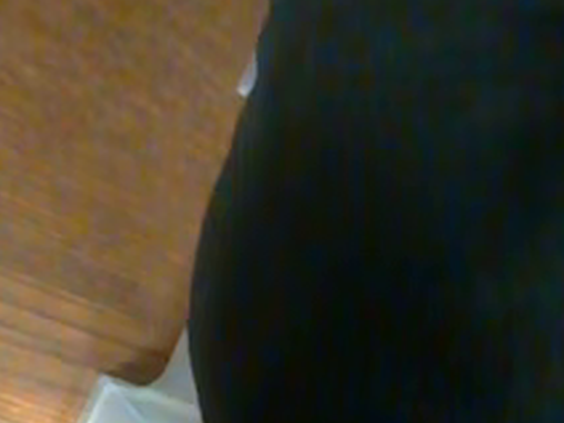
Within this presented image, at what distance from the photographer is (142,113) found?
10.71 inches

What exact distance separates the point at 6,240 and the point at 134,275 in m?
0.043

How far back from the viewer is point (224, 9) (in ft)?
0.909

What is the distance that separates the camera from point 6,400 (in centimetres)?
27.0

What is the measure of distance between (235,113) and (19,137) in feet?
0.228

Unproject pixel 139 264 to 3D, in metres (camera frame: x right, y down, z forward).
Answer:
(-0.047, 0.018, 0.281)

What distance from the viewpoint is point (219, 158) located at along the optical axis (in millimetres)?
286

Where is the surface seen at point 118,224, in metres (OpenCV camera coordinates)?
(-0.053, 0.005, 0.276)

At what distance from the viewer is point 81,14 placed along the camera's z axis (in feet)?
0.848

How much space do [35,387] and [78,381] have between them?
14mm

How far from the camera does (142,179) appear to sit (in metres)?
0.276

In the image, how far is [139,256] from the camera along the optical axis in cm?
28.1

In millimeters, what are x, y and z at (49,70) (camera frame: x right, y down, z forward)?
(-69, -41, 257)

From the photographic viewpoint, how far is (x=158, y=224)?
11.09 inches

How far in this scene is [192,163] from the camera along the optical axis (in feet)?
0.928
